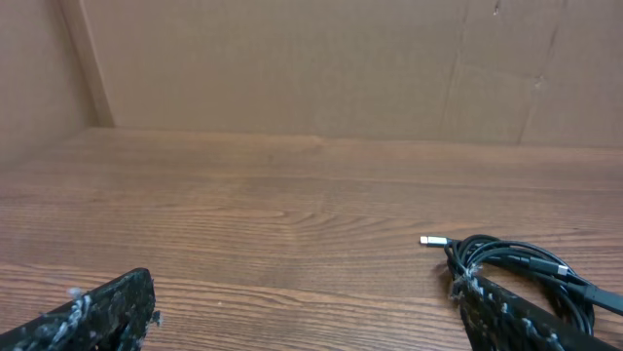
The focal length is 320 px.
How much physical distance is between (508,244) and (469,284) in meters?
0.266

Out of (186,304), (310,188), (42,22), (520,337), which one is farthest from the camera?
(42,22)

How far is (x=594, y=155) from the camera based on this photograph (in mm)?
543

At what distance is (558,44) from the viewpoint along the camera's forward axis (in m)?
0.504

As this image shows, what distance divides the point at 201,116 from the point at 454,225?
1.637ft

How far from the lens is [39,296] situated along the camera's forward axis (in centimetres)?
29.6

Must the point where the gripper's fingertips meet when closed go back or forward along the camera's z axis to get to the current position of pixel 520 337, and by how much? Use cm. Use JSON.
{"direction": "back", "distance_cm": 2.5}

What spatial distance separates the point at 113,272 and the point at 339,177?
0.307m

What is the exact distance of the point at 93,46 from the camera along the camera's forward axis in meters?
0.592

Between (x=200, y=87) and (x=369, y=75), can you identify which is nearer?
(x=369, y=75)

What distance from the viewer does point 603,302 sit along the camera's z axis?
253 mm

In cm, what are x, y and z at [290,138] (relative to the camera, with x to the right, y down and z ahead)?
(-4.2, -7.1, 60.6)

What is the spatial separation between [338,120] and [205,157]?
250 mm

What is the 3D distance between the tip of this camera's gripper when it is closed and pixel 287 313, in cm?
20.5

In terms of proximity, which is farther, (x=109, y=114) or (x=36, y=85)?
(x=109, y=114)

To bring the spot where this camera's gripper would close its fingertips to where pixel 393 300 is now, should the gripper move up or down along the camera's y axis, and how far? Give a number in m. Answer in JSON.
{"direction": "down", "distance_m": 0.080}

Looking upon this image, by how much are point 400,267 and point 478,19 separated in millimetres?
422

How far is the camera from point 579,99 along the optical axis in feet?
1.768

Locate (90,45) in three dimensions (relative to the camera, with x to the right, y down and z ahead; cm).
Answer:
(-42.0, -24.7, 59.2)

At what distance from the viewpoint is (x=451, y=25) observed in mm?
507

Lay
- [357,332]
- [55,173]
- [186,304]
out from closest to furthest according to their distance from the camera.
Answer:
[357,332]
[186,304]
[55,173]

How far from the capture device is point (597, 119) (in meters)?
0.552

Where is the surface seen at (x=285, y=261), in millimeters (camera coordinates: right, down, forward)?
(-28, 90, 333)

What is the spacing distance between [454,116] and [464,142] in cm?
5.5

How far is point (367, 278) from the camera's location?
312 mm

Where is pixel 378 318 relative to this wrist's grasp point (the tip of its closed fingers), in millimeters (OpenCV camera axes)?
(58, 89, 178)
